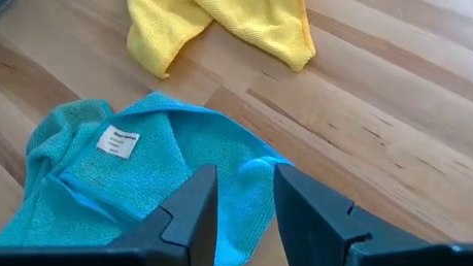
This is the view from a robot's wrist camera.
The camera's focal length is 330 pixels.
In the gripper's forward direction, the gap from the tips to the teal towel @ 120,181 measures 11.0 centimetres.
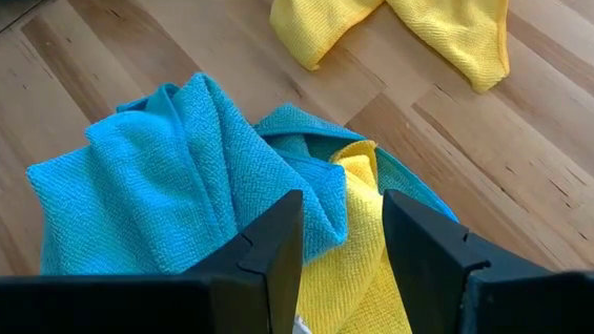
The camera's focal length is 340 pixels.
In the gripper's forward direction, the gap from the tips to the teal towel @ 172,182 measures 5.3 centimetres.
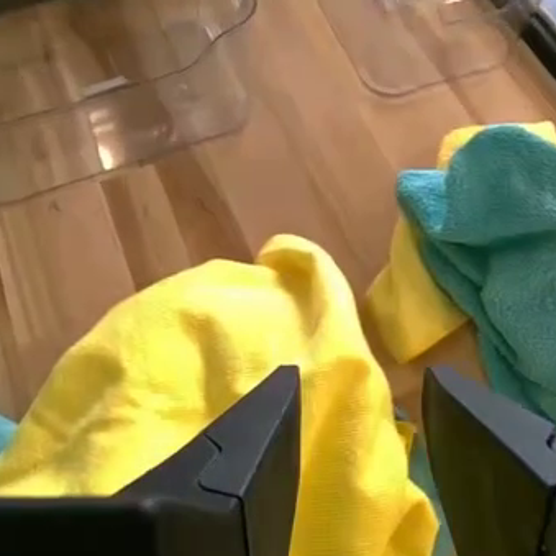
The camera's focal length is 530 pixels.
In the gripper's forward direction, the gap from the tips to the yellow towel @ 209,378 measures 16.1 centimetres.
